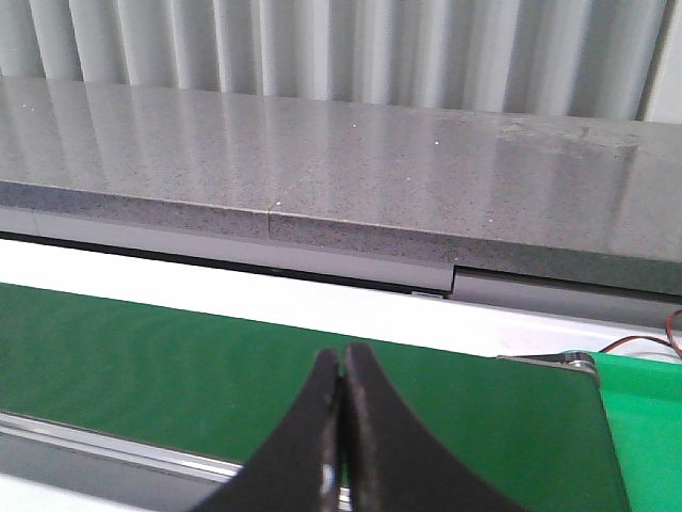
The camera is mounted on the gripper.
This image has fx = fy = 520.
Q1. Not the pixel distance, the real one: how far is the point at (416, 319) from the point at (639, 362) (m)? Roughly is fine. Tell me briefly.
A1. Around 0.21 m, point to point.

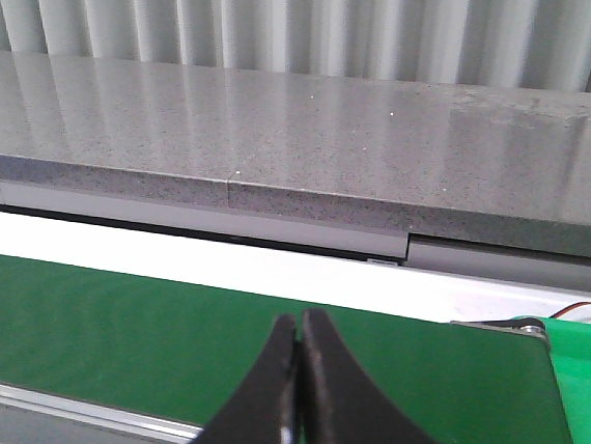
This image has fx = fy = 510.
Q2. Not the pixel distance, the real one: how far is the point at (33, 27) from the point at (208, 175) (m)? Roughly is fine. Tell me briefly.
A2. Around 0.75 m, point to point.

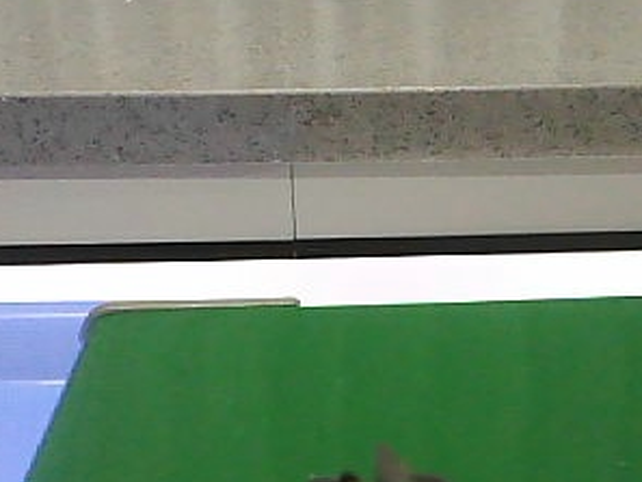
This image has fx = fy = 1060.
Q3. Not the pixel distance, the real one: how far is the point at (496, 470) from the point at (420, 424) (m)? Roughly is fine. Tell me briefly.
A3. Around 0.03 m, point to point.

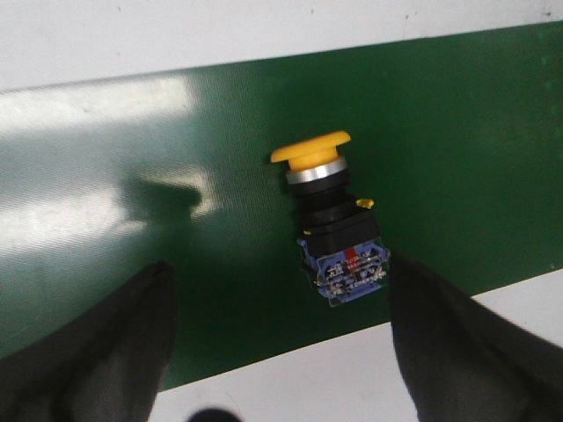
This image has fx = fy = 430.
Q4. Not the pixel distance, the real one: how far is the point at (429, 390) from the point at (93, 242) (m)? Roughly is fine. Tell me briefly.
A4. Around 0.15 m, point to point.

